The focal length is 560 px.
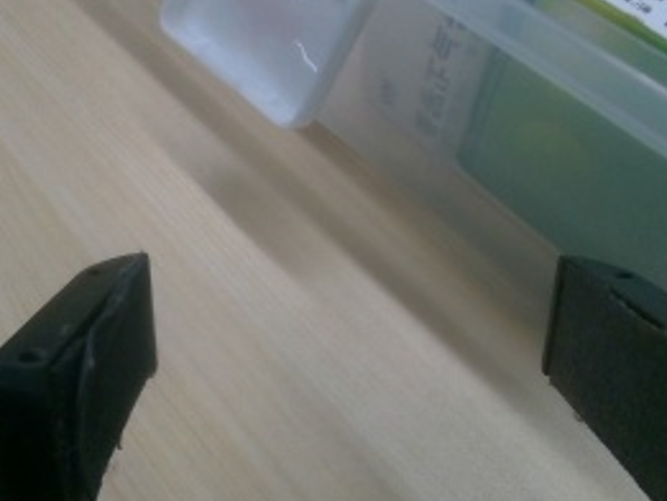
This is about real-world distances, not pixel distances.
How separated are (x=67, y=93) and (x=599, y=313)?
23.4 cm

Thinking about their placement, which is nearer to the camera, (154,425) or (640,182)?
(640,182)

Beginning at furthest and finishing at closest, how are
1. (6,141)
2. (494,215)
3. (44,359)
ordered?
(6,141) > (494,215) > (44,359)

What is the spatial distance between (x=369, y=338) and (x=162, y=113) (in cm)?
13.1

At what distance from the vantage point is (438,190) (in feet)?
0.69

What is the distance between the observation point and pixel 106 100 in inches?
9.38

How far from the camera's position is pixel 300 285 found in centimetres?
20.2

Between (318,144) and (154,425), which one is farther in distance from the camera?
(318,144)

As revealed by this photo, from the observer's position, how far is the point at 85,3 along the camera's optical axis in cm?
26.6

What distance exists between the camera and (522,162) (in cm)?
17.2

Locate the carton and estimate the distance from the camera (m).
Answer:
(652,19), 0.130 m

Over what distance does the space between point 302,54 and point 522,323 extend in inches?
4.62

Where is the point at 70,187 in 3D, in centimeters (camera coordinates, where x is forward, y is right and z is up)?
(21.8, -10.7, 2.5)

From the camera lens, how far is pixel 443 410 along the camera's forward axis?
184 mm

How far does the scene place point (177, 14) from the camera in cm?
18.4

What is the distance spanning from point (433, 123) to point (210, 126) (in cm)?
9.7

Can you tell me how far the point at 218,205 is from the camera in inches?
8.51

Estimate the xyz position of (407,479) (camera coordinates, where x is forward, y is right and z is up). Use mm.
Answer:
(175, 23, -71)
